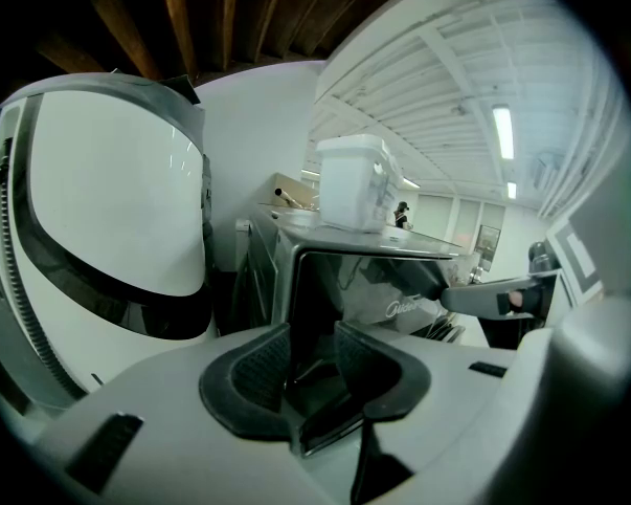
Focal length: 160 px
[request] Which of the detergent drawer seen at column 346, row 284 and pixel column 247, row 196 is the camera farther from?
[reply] pixel column 247, row 196
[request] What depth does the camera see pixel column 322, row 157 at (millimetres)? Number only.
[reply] 166
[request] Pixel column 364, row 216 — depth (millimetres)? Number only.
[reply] 174
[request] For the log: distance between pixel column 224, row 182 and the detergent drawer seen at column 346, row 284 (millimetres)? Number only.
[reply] 1450
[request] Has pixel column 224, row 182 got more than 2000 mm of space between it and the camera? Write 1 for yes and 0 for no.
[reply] 0
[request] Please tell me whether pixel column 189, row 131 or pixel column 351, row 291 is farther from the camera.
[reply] pixel column 189, row 131
